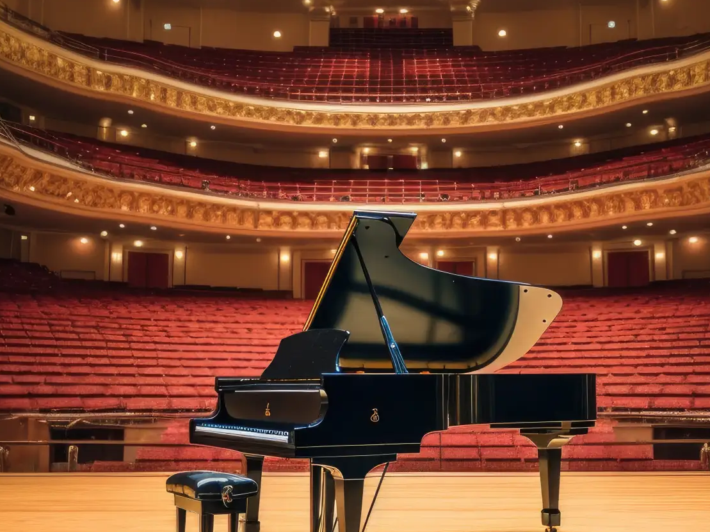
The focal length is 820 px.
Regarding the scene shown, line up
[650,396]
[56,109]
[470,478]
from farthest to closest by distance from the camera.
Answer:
[56,109]
[650,396]
[470,478]

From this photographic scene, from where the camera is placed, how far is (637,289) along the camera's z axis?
588 inches

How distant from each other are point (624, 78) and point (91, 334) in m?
10.7

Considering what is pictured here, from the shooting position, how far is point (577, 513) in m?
4.21

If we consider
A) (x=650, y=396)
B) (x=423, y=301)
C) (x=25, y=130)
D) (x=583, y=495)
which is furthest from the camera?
(x=25, y=130)

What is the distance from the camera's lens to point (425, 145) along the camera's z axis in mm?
18473

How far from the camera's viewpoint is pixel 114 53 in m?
16.2

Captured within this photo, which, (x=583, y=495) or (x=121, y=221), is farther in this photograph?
(x=121, y=221)

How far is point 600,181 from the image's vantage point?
1467cm

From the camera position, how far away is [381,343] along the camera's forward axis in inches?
129

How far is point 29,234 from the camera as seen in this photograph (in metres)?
15.7

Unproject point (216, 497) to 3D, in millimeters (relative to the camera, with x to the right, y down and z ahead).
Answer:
(-450, 752, 2742)

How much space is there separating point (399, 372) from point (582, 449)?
4.92 metres

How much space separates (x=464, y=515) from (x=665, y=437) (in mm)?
5089

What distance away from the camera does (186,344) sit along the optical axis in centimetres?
1199

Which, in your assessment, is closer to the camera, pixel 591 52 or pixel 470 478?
pixel 470 478

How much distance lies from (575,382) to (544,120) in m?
13.9

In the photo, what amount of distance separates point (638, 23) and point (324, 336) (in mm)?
17543

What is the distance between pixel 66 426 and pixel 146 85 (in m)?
9.85

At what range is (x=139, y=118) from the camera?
17.0 metres

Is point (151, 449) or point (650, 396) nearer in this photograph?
point (151, 449)

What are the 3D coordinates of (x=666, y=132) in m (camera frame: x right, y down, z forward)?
(6.51, -2.79, 16.70)

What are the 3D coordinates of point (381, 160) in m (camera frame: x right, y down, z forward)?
(0.61, -2.43, 18.62)
